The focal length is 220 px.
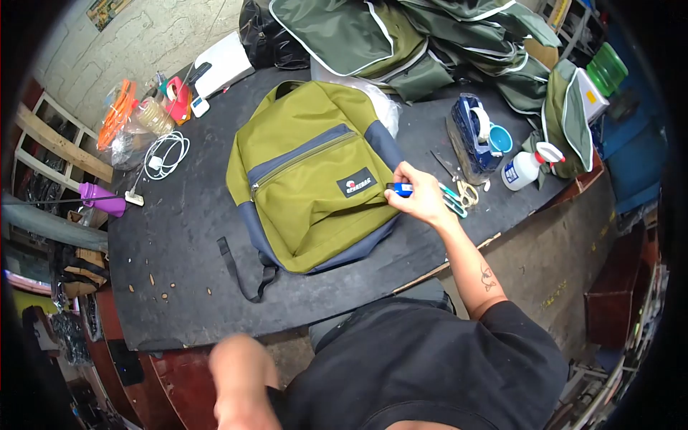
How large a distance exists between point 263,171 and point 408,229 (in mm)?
322

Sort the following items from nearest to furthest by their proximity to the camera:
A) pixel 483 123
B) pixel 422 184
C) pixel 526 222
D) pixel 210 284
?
pixel 422 184
pixel 483 123
pixel 210 284
pixel 526 222

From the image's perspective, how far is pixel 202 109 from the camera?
1.985 feet

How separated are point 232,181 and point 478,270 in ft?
1.754

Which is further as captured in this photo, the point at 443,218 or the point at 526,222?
the point at 526,222

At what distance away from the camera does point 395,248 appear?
0.461 metres

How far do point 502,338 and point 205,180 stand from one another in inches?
28.10

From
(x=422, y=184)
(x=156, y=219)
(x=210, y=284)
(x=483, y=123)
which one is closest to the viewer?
(x=422, y=184)

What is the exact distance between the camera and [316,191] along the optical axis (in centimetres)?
37.3

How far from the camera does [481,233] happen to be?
1.459 ft

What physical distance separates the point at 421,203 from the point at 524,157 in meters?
0.340

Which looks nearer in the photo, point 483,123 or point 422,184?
point 422,184

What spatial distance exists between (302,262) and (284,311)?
0.131 meters

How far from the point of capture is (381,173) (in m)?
0.400

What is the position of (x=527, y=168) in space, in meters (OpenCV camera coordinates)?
(0.453, -0.111, 0.380)

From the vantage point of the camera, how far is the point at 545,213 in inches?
48.16

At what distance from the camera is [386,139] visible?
43.8 centimetres

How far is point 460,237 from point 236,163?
49.2cm

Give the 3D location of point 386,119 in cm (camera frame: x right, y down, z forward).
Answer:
(10.8, -21.6, 46.6)

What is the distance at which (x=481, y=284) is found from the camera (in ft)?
1.009

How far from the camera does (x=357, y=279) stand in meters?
0.450

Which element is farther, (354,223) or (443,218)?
(354,223)

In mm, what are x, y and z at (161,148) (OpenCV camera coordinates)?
(-664, -245, 594)
